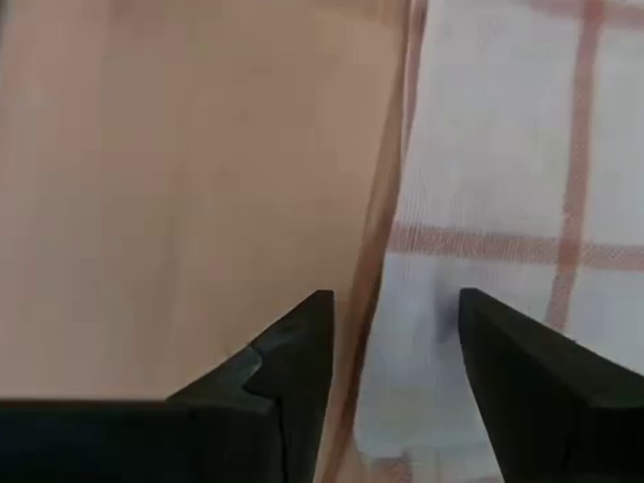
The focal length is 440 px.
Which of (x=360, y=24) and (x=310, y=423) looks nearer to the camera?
(x=310, y=423)

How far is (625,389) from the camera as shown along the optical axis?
2.25 inches

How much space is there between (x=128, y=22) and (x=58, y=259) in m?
0.061

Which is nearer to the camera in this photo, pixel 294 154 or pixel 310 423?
pixel 310 423

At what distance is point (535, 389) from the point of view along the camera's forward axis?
0.067m

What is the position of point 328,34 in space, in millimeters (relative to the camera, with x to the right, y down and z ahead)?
(2, -53, 111)

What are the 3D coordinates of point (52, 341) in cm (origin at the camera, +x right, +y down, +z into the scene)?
(-6.6, 2.5, 11.2)

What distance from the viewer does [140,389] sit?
11.2 centimetres

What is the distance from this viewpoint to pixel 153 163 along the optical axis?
0.111 metres

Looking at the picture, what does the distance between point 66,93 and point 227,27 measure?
0.139 feet

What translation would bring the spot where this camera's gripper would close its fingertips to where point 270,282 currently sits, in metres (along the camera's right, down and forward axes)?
(-0.033, -0.009, 0.004)

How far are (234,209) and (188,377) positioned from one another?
4.4 centimetres

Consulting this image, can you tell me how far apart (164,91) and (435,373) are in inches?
3.92

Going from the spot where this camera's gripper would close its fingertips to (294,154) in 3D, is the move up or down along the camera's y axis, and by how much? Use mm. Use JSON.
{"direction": "up", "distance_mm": 41}

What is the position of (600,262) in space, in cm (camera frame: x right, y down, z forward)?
(7.6, 0.6, 11.2)

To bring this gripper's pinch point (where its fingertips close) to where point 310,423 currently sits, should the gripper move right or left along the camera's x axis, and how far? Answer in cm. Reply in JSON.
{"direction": "left", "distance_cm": 2.2}

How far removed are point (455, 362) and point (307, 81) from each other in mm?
83

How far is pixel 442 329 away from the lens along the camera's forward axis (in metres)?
0.112

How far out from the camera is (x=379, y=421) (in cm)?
11.2

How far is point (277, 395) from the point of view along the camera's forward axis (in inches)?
2.34

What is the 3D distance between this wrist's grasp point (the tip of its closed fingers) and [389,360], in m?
0.013

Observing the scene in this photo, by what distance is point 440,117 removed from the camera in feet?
0.366

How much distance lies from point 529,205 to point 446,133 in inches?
1.16

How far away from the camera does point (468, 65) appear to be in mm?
111
